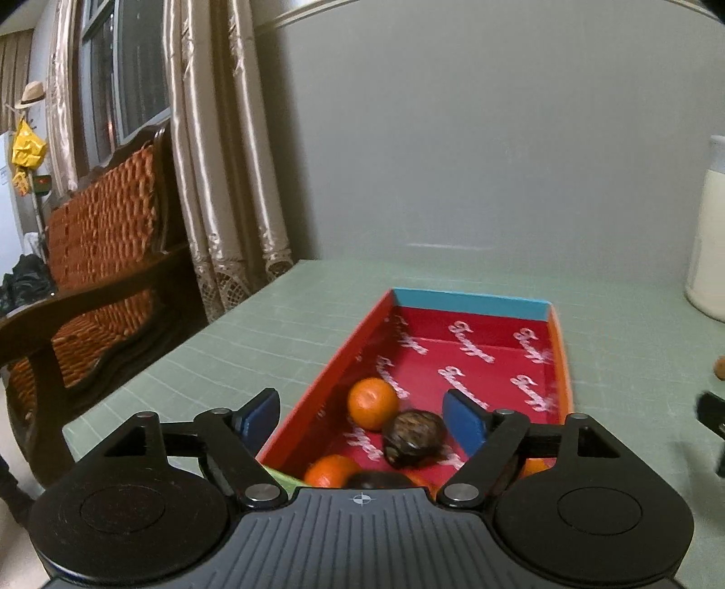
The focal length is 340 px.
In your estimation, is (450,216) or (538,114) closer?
(538,114)

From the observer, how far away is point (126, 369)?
62.3cm

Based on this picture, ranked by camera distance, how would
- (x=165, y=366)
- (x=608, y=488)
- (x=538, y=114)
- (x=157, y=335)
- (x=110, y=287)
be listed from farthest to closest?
(x=157, y=335), (x=110, y=287), (x=538, y=114), (x=165, y=366), (x=608, y=488)

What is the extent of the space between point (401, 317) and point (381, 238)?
324mm

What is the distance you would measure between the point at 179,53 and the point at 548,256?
32.51 inches

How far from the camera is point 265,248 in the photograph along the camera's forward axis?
688 millimetres

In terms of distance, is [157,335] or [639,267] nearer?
[639,267]

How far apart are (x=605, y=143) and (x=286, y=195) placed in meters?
0.64

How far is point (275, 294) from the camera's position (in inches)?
21.19

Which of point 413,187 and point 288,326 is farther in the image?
point 413,187

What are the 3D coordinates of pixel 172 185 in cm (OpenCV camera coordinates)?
(-45.5, -30.4, 68.3)

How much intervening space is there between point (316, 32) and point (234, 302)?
0.59 m

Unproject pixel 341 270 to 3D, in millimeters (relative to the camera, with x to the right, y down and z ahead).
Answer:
(-37, -73, 603)

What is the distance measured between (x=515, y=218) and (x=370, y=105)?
1.082ft

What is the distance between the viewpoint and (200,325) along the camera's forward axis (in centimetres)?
75.5

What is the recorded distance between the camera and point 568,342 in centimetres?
33.2

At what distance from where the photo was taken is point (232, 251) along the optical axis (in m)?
0.65

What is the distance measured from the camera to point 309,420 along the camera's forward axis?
220 mm

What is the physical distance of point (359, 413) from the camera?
0.25 meters

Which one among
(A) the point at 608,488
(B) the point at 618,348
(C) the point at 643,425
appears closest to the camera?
(A) the point at 608,488

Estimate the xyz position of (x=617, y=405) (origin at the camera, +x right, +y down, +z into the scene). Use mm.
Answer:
(231, 85, 235)

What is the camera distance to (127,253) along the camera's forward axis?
760 mm

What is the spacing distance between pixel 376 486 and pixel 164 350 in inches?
28.64
